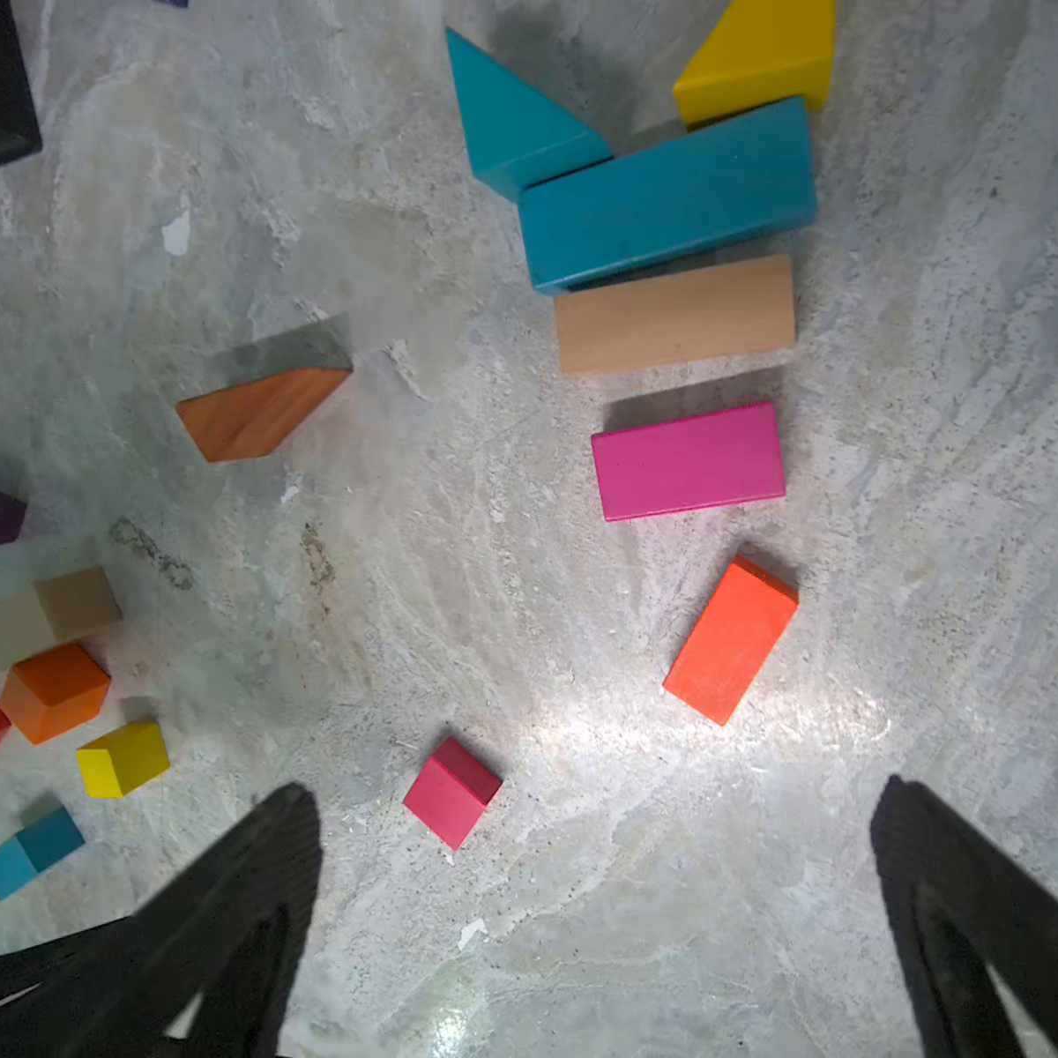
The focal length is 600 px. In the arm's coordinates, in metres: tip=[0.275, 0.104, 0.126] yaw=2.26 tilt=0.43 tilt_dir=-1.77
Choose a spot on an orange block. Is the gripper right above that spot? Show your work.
Orange block: at (728, 640)
Where the gripper would land: (685, 637)
Offset right in the image ~ 0.013 m
Offset up in the image ~ 0.001 m
Image right, in the arm's axes = (cos(yaw), sin(yaw)) = (cos(2.26), sin(2.26)) = (-0.636, 0.772)
Image up, in the arm's axes = (-sin(yaw), cos(yaw)) = (-0.772, -0.636)
Move = offset right * image right + offset up * image up = 0.013 * (-0.636, 0.772) + 0.001 * (-0.772, -0.636) = (-0.009, 0.009) m
New position = tip + move = (0.275, 0.104) + (-0.009, 0.009) = (0.266, 0.113) m
Distance to move = sqrt((-0.009)**2 + 0.009**2) = 0.013 m
Lined up (within 0.02 m)? 0.013 < 0.02, so yes
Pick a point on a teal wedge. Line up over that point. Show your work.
Teal wedge: at (515, 123)
Where the gripper would land: (685, 637)
Offset right in the image ~ -0.053 m
Offset up in the image ~ 0.150 m
Image right, in the arm's axes = (cos(yaw), sin(yaw)) = (cos(2.26), sin(2.26)) = (-0.636, 0.772)
Image up, in the arm's axes = (-sin(yaw), cos(yaw)) = (-0.772, -0.636)
Move = offset right * image right + offset up * image up = -0.053 * (-0.636, 0.772) + 0.150 * (-0.772, -0.636) = (-0.082, -0.136) m
New position = tip + move = (0.275, 0.104) + (-0.082, -0.136) = (0.193, -0.032) m
Distance to move = sqrt((-0.082)**2 + (-0.136)**2) = 0.159 m
Lined up before moving (within 0.02 m)? 0.159 >= 0.02, so no
